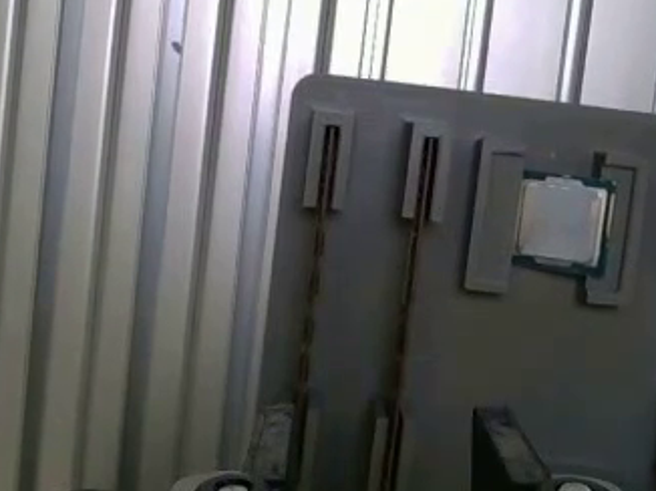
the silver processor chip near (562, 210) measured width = 0.032 m.
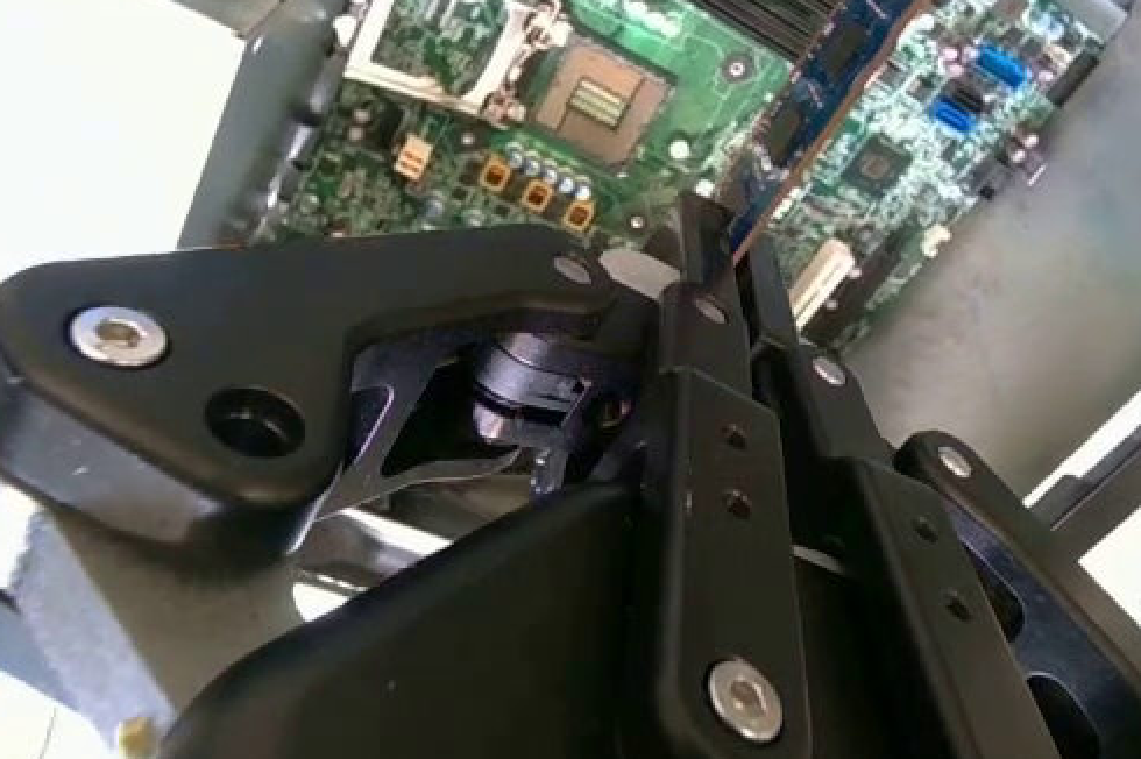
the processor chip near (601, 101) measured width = 0.039 m.
